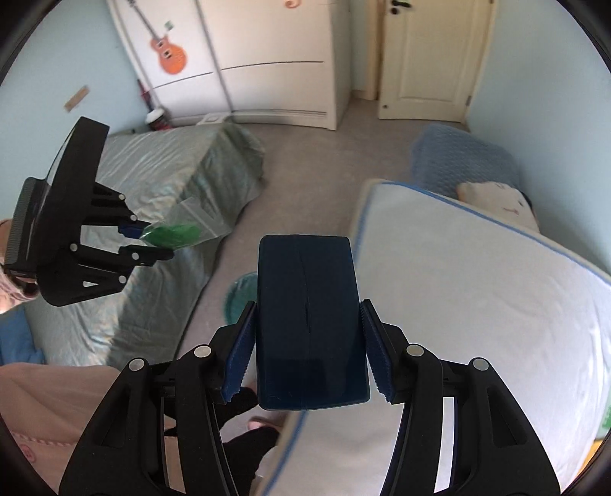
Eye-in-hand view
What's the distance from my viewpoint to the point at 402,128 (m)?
approx. 1.407 metres
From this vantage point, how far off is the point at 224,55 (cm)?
approx. 107.8 centimetres
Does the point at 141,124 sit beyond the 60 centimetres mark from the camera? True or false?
true
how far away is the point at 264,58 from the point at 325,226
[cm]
approx. 112.8 centimetres
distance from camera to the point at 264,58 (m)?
approx. 1.076 metres
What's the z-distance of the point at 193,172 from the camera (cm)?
approx. 77.4 centimetres
